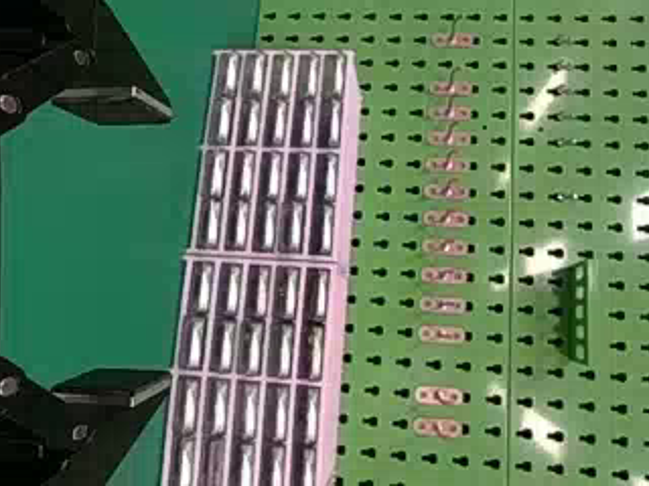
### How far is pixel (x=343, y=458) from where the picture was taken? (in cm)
I'd say 70.7 centimeters.

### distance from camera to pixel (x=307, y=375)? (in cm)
About 59.4 centimeters.

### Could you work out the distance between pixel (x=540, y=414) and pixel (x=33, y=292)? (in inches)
~27.2 inches

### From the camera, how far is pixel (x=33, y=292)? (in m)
It's roughly 0.401 meters from the lens.

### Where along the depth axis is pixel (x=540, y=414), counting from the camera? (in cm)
Somewhere near 66.5 centimeters.

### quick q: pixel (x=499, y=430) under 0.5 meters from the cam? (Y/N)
N.

